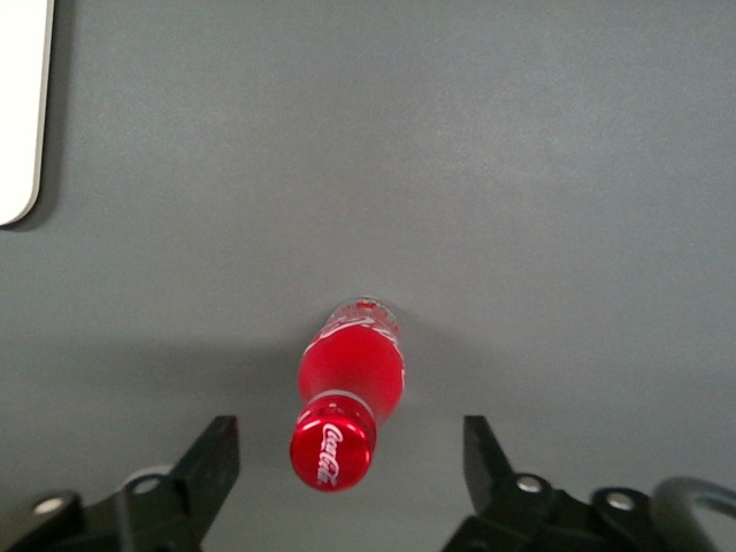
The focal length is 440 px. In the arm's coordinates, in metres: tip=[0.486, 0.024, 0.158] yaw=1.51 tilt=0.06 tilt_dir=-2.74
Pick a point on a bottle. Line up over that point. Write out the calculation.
Bottle: pixel (351, 367)
Spot straight below the gripper: (345, 428)
Offset right in the picture ≈ 0.000 m
Offset up in the picture ≈ 0.015 m
Picture right, in the arm's axes = (cos(yaw), sin(yaw)) = (cos(1.51), sin(1.51)) = (0.061, 0.998)
Picture up, in the arm's axes = (-sin(yaw), cos(yaw)) = (-0.998, 0.061)
Move = offset right * picture right + offset up * picture up = 0.000 * (0.061, 0.998) + 0.015 * (-0.998, 0.061) = (-0.015, 0.001) m
New position = tip + move = (0.486, 0.024) + (-0.015, 0.001) = (0.471, 0.025) m
Distance to move = sqrt((-0.015)^2 + 0.001^2) = 0.015 m
Lined up before moving (within 0.02 m)? 0.015 < 0.02, so yes
